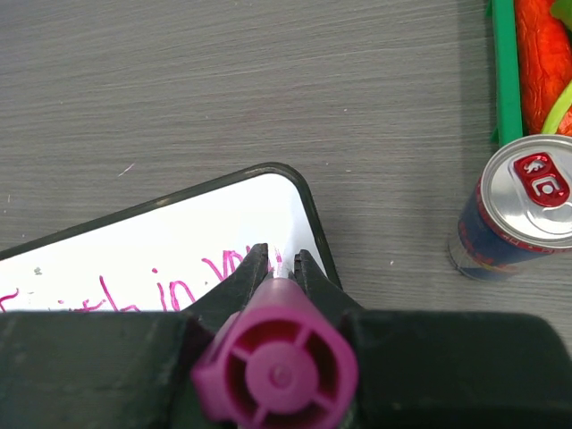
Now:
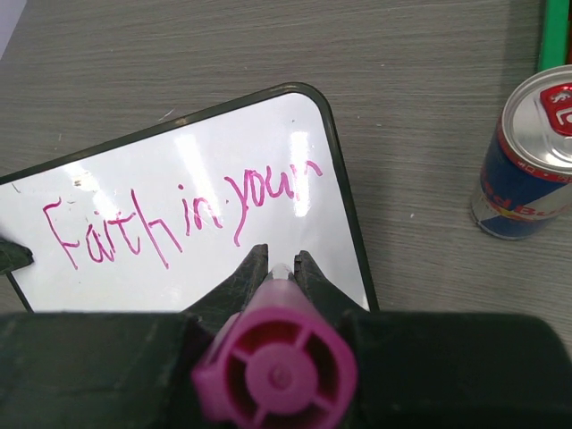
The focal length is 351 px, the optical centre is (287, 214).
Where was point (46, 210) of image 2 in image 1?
[1, 302]
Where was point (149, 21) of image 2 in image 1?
[100, 70]
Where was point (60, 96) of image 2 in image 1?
[6, 152]
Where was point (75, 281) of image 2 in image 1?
hidden
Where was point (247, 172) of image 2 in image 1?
[225, 252]
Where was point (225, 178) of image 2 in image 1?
[203, 259]
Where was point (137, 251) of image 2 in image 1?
hidden
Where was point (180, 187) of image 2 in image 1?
[155, 271]
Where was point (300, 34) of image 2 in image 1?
[261, 81]
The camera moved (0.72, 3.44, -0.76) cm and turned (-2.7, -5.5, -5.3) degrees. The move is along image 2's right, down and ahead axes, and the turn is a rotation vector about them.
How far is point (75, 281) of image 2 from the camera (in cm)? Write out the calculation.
Match in image 1: hidden, so can't triangulate
Estimated depth ≈ 27.6 cm
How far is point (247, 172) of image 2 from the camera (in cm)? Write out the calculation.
Match in image 1: (225, 252)
Lens distortion: small
With the camera's turn undone = (225, 252) rotated by (2.7, 5.5, 5.3) degrees = (257, 231)
Disparity in y = 231 - 172 = 59 px
Pixels from centre = 231 - 214 = 17 px
Depth = (focal length * move down - pixels from centre * move ahead) / disparity = (351 * 3.44 - 17 * (-0.76)) / 59 = (1207.44 - (-12.92)) / 59 = 1220.36 / 59 = 20.7 cm
